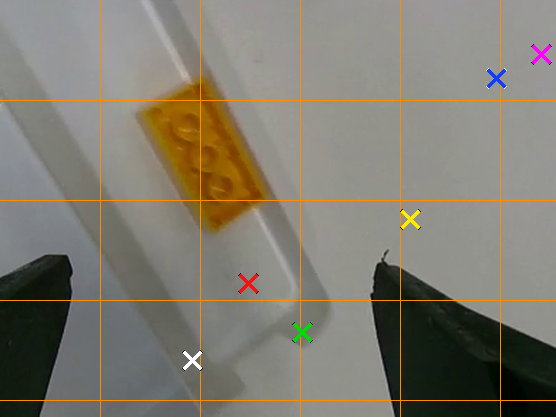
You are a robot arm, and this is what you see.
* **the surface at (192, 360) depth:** 28.8 centimetres.
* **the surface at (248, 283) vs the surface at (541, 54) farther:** The surface at (541, 54).
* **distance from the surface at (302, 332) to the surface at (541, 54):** 23.8 centimetres.
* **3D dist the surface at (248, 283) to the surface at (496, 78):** 20.5 centimetres.
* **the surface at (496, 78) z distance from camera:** 35.9 centimetres.
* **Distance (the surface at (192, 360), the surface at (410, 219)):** 15.3 centimetres.
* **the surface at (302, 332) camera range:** 31.8 centimetres.
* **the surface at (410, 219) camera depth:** 34.2 centimetres.
